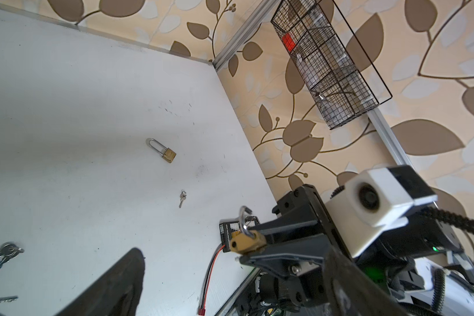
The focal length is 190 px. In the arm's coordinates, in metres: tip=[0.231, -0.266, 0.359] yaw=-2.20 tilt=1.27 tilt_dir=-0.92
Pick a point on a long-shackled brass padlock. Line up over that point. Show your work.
Long-shackled brass padlock: at (165, 151)
Where the gripper would land: (77, 301)
Offset right in the image ≈ 0.063 m
Offset up in the image ≈ 0.288 m
Image right, in the arm's axes = (cos(yaw), sin(yaw)) = (cos(-2.20), sin(-2.20)) = (-0.589, -0.808)
Image up, in the arm's axes = (-sin(yaw), cos(yaw)) = (0.808, -0.589)
Move = offset right × image right + offset up × image up = 0.063 × (-0.589, -0.808) + 0.288 × (0.808, -0.589) = (0.196, -0.221) m
New position = tip + move = (0.231, -0.266) + (0.196, -0.221) = (0.427, -0.487) m
Distance to move = √(0.196² + (-0.221)²) = 0.295 m
Already lined up (within 0.02 m)? 0.295 ≥ 0.02, so no
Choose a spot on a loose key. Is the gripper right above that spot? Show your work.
Loose key: at (181, 198)
Where the gripper would land: (77, 301)
Offset right in the image ≈ 0.134 m
Offset up in the image ≈ 0.194 m
Image right, in the arm's axes = (cos(yaw), sin(yaw)) = (cos(-2.20), sin(-2.20)) = (-0.589, -0.808)
Image up, in the arm's axes = (-sin(yaw), cos(yaw)) = (0.808, -0.589)
Move = offset right × image right + offset up × image up = 0.134 × (-0.589, -0.808) + 0.194 × (0.808, -0.589) = (0.078, -0.223) m
New position = tip + move = (0.231, -0.266) + (0.078, -0.223) = (0.309, -0.489) m
Distance to move = √(0.078² + (-0.223)²) = 0.236 m
Lined up (within 0.02 m)? 0.236 ≥ 0.02, so no
